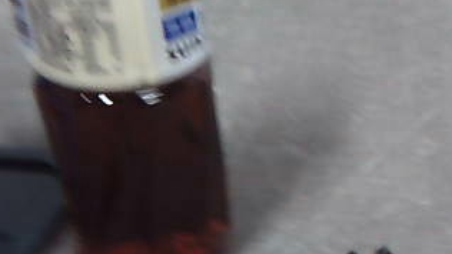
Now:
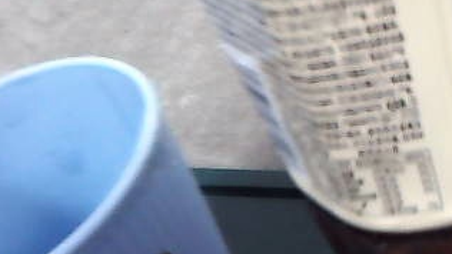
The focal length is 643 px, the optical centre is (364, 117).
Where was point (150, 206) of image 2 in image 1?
out of view
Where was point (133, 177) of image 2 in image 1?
out of view
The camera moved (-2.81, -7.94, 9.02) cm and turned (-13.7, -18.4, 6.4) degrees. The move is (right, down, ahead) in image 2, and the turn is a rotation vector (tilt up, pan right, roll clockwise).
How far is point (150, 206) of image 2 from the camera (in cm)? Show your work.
In image 1: out of view, so can't triangulate
Estimated depth ≈ 15.3 cm
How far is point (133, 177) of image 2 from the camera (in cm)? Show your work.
In image 1: out of view, so can't triangulate
Estimated depth ≈ 14.6 cm
